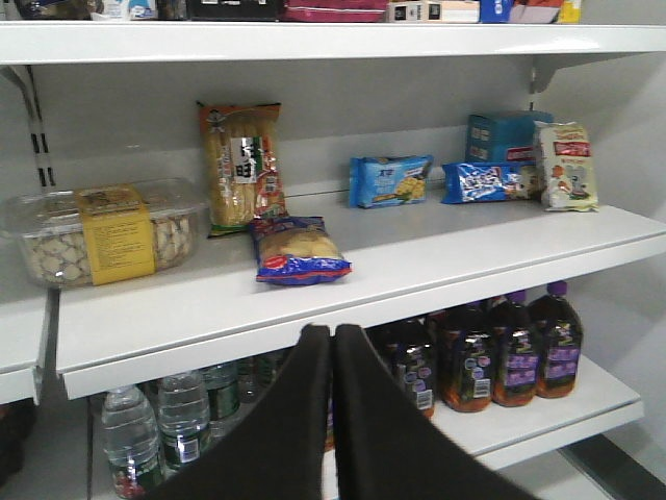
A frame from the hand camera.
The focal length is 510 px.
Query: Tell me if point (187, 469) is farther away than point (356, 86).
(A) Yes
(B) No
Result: B
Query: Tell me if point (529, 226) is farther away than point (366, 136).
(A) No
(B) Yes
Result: A
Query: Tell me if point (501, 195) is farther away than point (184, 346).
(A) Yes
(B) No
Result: A
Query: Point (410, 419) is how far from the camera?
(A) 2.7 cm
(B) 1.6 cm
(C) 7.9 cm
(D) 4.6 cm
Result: C
